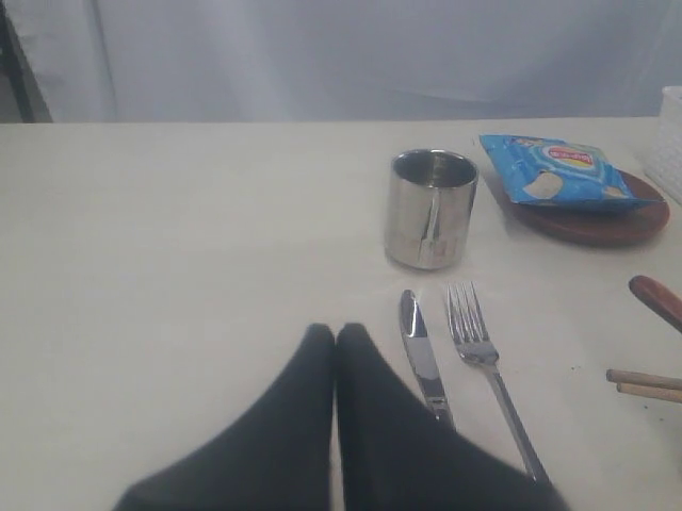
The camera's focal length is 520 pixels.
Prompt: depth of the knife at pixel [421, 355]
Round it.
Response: In camera coordinates, the knife at pixel [421, 355] has a depth of 14 inches.

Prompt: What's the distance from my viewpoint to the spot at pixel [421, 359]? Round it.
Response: The spot at pixel [421, 359] is at a depth of 14 inches.

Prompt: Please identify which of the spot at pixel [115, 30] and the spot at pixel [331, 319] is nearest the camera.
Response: Of the spot at pixel [115, 30] and the spot at pixel [331, 319], the camera is closer to the spot at pixel [331, 319].

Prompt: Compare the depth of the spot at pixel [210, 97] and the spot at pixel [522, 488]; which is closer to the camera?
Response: In this photo, of the spot at pixel [210, 97] and the spot at pixel [522, 488], the one closer to the camera is the spot at pixel [522, 488].

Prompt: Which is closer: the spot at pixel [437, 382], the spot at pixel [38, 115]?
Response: Checking the spot at pixel [437, 382] against the spot at pixel [38, 115], the one with less depth is the spot at pixel [437, 382].

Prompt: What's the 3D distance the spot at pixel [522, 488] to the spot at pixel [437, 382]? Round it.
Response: The Euclidean distance from the spot at pixel [522, 488] to the spot at pixel [437, 382] measures 11 inches.

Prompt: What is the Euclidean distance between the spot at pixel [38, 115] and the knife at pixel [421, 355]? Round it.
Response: From the spot at pixel [38, 115] to the knife at pixel [421, 355] it is 28 inches.

